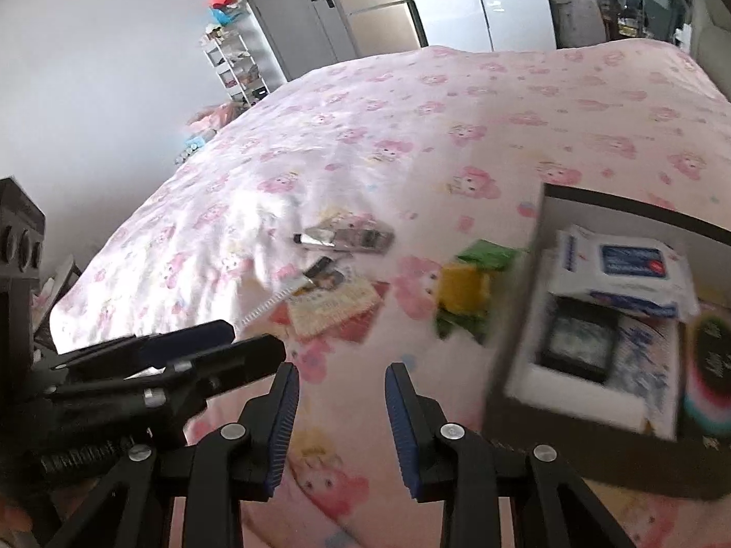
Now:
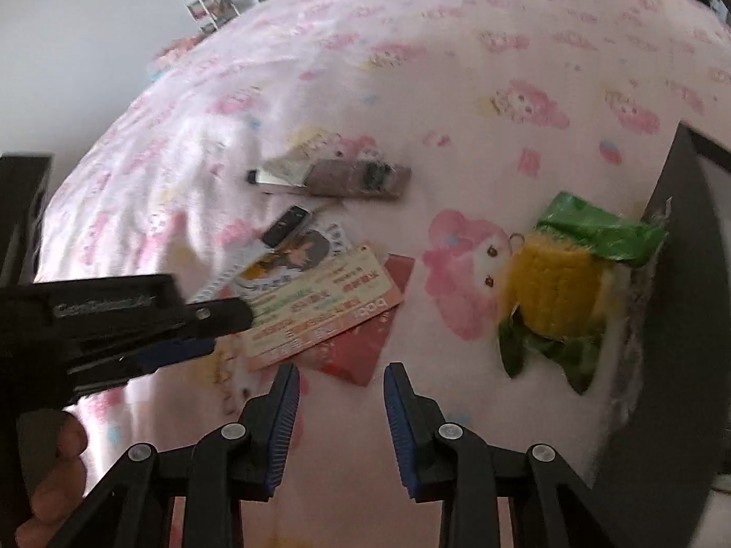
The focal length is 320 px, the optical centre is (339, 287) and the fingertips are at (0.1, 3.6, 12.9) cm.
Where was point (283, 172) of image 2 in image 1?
[317, 236]
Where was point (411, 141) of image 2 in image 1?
[395, 216]
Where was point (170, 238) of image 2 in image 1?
[242, 273]
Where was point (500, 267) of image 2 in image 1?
[436, 284]
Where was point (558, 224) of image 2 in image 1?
[462, 256]
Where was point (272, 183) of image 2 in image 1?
[310, 243]
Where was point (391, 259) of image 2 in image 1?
[377, 283]
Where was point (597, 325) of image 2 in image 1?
[484, 305]
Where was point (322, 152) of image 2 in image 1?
[341, 224]
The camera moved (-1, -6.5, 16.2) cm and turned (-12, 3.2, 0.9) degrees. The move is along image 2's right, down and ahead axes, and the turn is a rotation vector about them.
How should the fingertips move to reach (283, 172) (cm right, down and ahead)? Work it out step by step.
In image 1: (317, 236)
Lens distortion: too large to triangulate
Estimated depth ≈ 25.6 cm
Right of the camera ≈ -4.8 cm
Down from the camera ≈ -9.8 cm
From the fingertips = (right, down, depth) - fingertips = (-4.8, -9.8, 25.6) - (0.1, 3.6, 12.9) = (-4.9, -13.4, 12.7) cm
Between the fingers? no
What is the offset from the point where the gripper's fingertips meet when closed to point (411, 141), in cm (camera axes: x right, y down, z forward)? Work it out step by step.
In image 1: (395, 216)
Lens distortion: too large to triangulate
Estimated depth ≈ 24.6 cm
Right of the camera ≈ 6.1 cm
Down from the camera ≈ -12.4 cm
From the fingertips = (right, down, depth) - fingertips = (6.1, -12.4, 24.6) - (0.1, 3.6, 12.9) = (6.0, -16.0, 11.7) cm
Between the fingers? no
